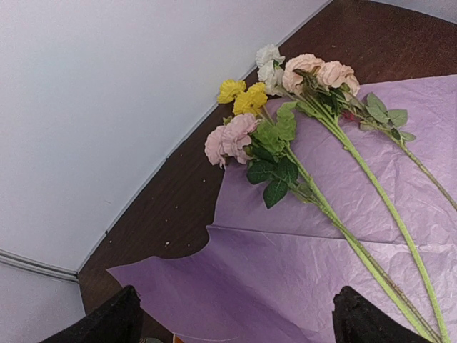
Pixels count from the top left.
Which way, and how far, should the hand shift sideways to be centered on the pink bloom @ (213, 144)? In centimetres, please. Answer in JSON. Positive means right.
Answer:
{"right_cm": -4.1}
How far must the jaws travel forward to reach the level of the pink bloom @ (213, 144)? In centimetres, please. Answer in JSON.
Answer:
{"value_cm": 31.9}
